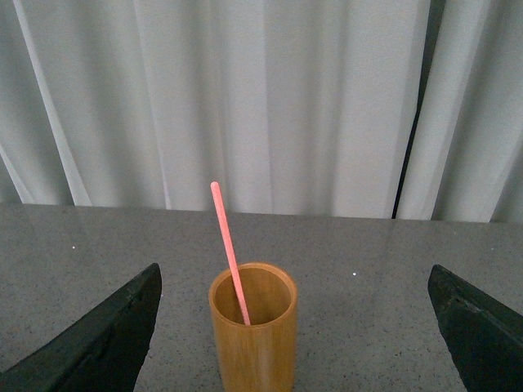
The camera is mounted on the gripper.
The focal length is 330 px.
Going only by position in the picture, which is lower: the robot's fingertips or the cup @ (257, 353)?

the cup @ (257, 353)

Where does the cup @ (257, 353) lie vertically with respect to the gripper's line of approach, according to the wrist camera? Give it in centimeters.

down 17.7

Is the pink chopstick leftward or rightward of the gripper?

left

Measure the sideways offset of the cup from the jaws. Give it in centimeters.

left 1.3

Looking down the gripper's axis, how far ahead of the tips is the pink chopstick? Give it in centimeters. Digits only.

19.5

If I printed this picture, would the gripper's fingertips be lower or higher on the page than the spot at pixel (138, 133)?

lower

